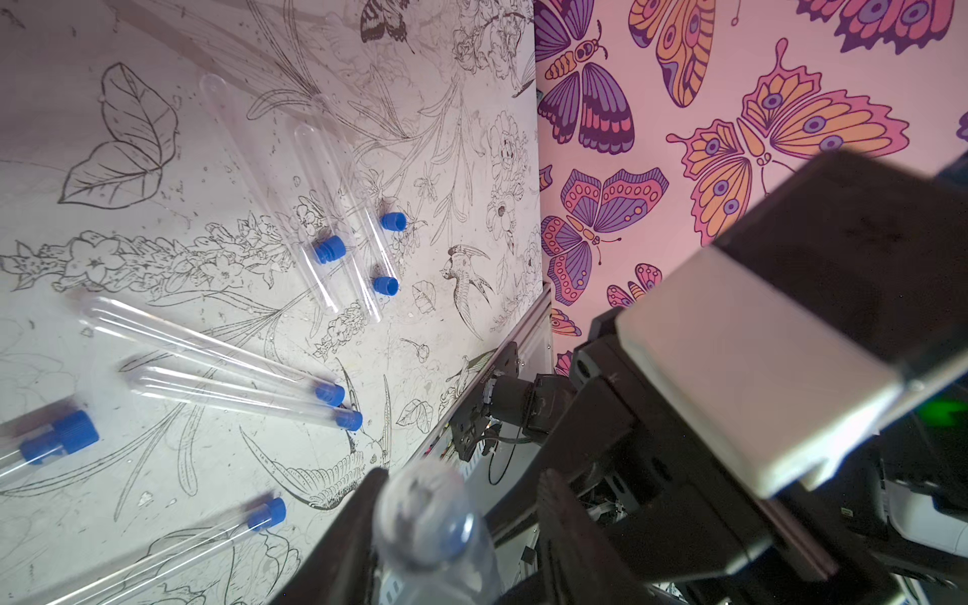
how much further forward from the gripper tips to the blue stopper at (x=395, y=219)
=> 9.0in
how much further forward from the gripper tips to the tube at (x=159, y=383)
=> 3.1in
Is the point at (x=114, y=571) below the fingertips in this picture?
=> yes
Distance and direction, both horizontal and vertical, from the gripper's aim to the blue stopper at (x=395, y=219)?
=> 2.5in to the left / 0.4in up
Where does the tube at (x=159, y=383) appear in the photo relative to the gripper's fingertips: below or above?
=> above
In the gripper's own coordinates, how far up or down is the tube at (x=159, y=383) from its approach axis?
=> 1.2in down
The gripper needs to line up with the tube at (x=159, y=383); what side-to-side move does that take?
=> 6.4in to the left
